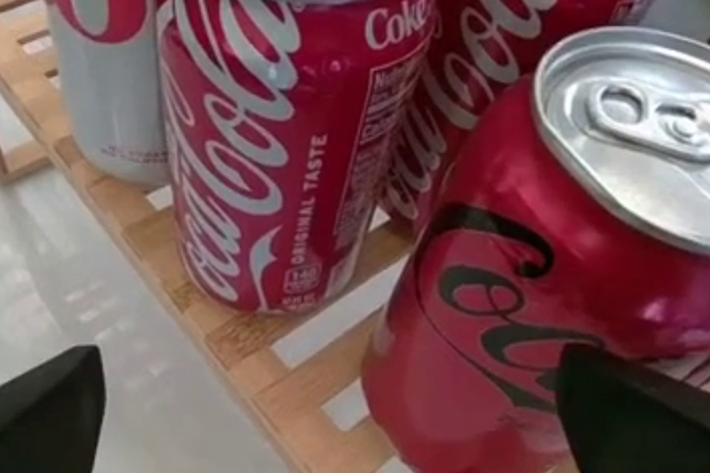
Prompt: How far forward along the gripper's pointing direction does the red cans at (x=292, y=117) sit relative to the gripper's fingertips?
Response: roughly 0.05 m

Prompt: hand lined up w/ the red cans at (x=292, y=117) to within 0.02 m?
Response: no

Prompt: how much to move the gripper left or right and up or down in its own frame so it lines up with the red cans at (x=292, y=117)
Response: left by 0.01 m, up by 0.04 m

